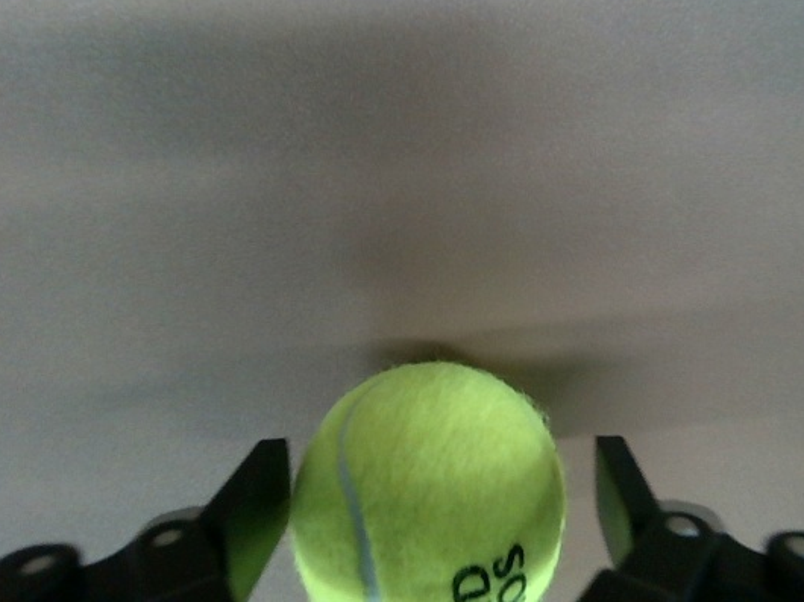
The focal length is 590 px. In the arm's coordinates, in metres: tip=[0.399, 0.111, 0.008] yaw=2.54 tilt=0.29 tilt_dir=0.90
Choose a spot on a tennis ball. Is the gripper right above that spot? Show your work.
Tennis ball: at (428, 495)
Where the gripper would land: (445, 419)
Gap right in the picture ≈ 0.001 m
Gap up in the picture ≈ 0.030 m (measured parallel to the ground, though from here the point appears below the landing spot)
Picture right, in the arm's axes = (cos(yaw), sin(yaw)) = (cos(2.54), sin(2.54)) = (-0.824, 0.566)
Picture up, in the arm's axes = (-sin(yaw), cos(yaw)) = (-0.566, -0.824)
Move = gap right * picture right + gap up * picture up = 0.001 * (-0.824, 0.566) + 0.030 * (-0.566, -0.824) = (-0.018, -0.024) m
New position = tip + move = (0.399, 0.111) + (-0.018, -0.024) = (0.381, 0.087) m
Length of the move = sqrt((-0.018)^2 + (-0.024)^2) = 0.030 m
Lined up (within 0.02 m)? 0.030 >= 0.02, so no
